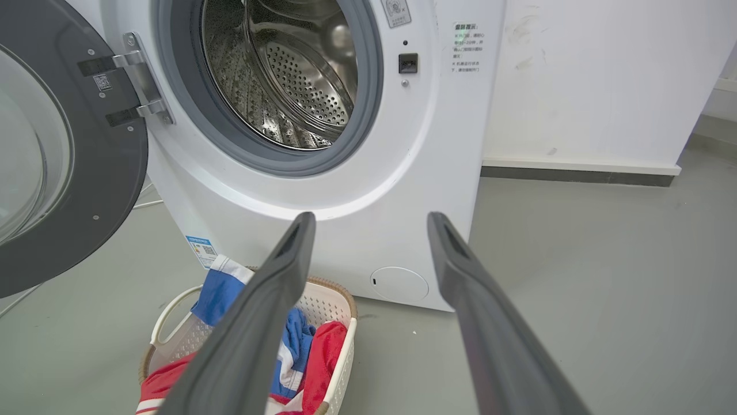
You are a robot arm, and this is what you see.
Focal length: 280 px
<question>am i right that the hinge seen at column 141, row 80 is further from camera than the drum seen at column 288, row 75
[A] No
[B] Yes</question>
<answer>[A] No</answer>
<question>Note to self: check how much farther the spot at pixel column 559, row 68 is from the camera than the spot at pixel column 204, row 14.
[A] 330 millimeters
[B] 691 millimeters
[C] 157 millimeters</question>
<answer>[A] 330 millimeters</answer>
<question>Estimate how far from the lens the spot at pixel column 235, row 241 is.
[A] 2013 millimeters
[B] 1107 millimeters
[C] 609 millimeters
[D] 3662 millimeters</question>
<answer>[C] 609 millimeters</answer>
<question>Guess how far the spot at pixel column 331, row 161 is from the lens.
[A] 295 millimeters
[B] 196 millimeters
[C] 445 millimeters</question>
<answer>[C] 445 millimeters</answer>
<question>What depth does the camera see the spot at pixel column 507, row 123 at?
[A] 526 millimeters
[B] 893 millimeters</question>
<answer>[B] 893 millimeters</answer>
